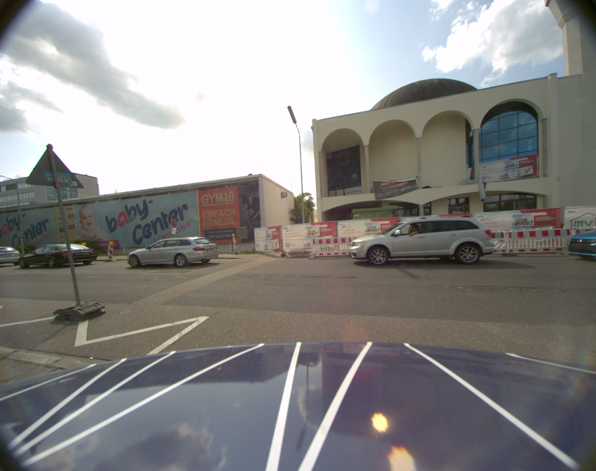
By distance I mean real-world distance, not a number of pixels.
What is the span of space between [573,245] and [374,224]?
276 inches

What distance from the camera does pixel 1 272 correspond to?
1253cm

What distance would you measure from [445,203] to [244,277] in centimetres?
1929

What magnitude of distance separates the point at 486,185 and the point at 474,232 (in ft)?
43.3

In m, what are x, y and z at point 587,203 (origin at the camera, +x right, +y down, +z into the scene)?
(20.80, -2.47, 15.08)

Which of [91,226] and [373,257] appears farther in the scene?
[91,226]

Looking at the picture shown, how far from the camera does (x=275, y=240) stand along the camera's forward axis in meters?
13.9

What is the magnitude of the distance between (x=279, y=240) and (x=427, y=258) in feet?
27.7

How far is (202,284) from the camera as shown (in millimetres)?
6897

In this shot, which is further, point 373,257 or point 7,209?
point 7,209

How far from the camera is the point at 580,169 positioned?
1536 cm

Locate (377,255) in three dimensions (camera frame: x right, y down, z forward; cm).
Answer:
(294, 65, 781)

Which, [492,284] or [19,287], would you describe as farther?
[19,287]

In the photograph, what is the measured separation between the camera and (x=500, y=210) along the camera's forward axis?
1758cm

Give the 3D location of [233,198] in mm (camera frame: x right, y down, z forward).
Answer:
(-6938, -4164, 22034)

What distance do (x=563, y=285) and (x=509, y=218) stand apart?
7.19 metres

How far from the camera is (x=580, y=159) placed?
15.4 meters

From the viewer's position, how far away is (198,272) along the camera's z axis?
9.31 m

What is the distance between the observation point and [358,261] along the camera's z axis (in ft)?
25.8

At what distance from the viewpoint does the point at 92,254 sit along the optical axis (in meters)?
13.7

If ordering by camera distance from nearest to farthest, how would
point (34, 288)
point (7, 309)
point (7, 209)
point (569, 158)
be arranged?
point (7, 309) → point (34, 288) → point (569, 158) → point (7, 209)

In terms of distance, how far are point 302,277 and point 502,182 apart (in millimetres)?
20509

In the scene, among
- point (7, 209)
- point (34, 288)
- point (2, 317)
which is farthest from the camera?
point (7, 209)
